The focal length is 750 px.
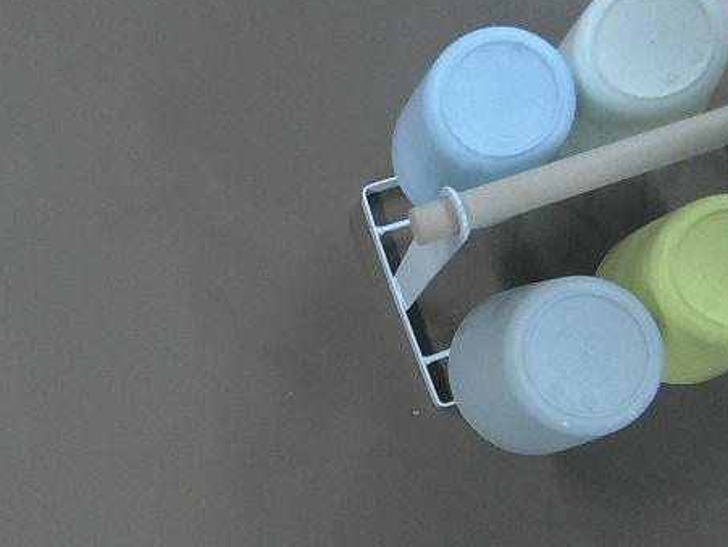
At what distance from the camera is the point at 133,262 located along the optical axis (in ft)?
1.385

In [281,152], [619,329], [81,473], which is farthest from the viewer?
[281,152]

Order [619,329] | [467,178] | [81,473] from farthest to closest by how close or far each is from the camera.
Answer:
1. [81,473]
2. [467,178]
3. [619,329]

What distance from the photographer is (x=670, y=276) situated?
278 millimetres

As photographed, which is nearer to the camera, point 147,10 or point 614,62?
point 614,62

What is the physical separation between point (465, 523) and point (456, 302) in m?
0.121

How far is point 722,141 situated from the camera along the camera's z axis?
271 mm

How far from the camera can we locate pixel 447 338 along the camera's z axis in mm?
424

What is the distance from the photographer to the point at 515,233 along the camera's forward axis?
1.439 ft

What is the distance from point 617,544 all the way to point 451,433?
107mm

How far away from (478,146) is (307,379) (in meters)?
0.186

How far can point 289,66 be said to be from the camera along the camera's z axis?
0.452 metres

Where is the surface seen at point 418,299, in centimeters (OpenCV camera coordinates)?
(3.1, 1.5, 42.8)

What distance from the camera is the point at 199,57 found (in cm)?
45.0

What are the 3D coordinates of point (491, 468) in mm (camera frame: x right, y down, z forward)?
(70, 107, 410)

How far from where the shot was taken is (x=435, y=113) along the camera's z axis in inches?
11.15

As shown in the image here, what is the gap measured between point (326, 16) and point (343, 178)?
0.102 meters

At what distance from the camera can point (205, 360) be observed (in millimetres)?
413

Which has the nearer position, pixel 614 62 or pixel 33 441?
pixel 614 62

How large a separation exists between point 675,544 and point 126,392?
31.0 cm

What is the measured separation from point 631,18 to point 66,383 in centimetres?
32.8

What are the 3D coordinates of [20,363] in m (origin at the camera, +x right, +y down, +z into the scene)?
(-0.190, 0.050, 0.407)

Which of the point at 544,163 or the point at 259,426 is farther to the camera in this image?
the point at 259,426
